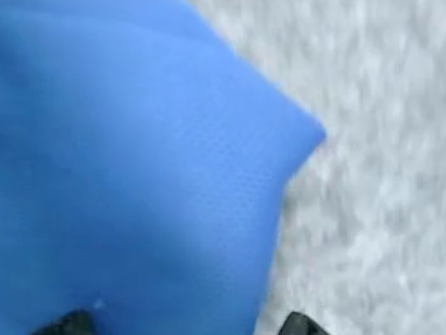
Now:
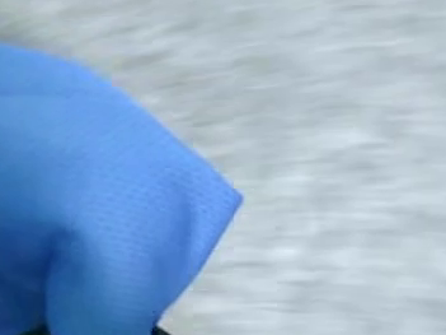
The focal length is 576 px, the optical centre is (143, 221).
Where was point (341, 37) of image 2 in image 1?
out of view
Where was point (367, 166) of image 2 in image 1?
out of view
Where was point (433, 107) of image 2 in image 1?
out of view
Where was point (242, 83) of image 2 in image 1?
out of view
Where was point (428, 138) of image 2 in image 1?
out of view
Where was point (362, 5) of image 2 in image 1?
out of view
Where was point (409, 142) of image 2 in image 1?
out of view
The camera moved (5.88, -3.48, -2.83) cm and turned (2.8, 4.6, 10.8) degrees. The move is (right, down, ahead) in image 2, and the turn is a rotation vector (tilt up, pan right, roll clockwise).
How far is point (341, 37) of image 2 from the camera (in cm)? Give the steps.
Match in image 1: out of view, so can't triangulate
Depth by eye ≈ 16.9 cm
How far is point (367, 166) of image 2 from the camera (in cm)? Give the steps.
Match in image 1: out of view, so can't triangulate
Depth by eye ≈ 16.6 cm
